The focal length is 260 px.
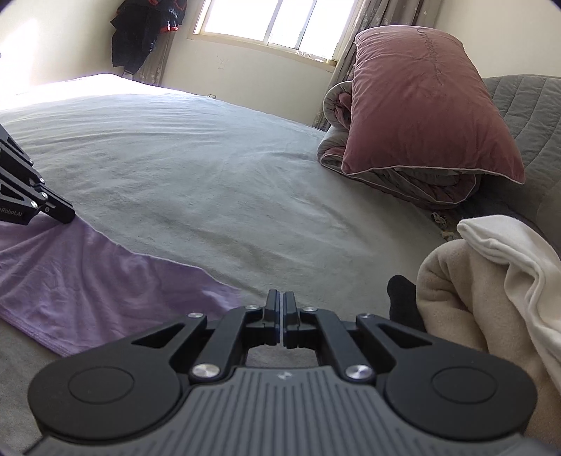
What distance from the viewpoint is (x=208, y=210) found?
0.335 meters

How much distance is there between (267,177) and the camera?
48.4 centimetres

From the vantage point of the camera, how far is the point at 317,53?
79.40 inches

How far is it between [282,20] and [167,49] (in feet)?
3.780

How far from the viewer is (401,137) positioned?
460 mm

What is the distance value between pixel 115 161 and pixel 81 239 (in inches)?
8.76

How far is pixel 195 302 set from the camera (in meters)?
0.185

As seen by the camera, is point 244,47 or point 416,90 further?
point 244,47

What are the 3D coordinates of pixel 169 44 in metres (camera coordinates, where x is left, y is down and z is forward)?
(1.110, -1.852, 1.888)

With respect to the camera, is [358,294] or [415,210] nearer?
[358,294]

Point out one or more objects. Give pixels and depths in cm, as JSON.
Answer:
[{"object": "dark jacket", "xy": [141, 30], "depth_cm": 149.2}, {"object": "pink pillow", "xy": [421, 105], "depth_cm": 42.9}]

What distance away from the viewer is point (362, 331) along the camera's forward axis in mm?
80

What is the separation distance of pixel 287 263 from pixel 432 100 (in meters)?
0.445

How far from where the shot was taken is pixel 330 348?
0.067 meters

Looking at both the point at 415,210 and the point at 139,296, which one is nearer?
the point at 139,296

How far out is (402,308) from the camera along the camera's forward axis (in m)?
0.154

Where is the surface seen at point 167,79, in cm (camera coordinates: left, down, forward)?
(115.4, -154.0, 211.3)

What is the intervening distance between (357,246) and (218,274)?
210 millimetres
